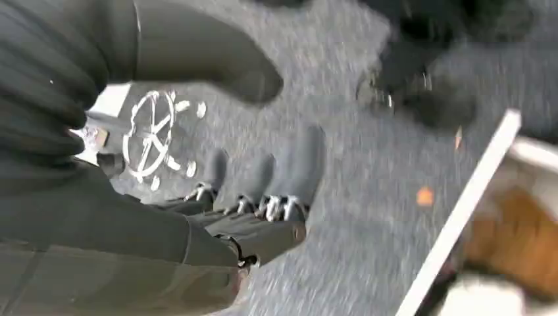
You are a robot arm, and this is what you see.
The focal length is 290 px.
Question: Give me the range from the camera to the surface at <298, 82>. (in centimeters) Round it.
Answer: I'd estimate 83 centimeters.

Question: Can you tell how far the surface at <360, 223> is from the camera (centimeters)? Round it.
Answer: Somewhere near 65 centimeters.

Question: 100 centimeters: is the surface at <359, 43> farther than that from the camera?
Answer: No

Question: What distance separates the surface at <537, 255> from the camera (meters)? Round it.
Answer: 0.44 meters from the camera.

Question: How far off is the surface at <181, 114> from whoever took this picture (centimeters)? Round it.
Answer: It's 111 centimeters away.

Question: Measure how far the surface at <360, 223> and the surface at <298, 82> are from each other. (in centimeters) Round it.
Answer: Looks like 43 centimeters.

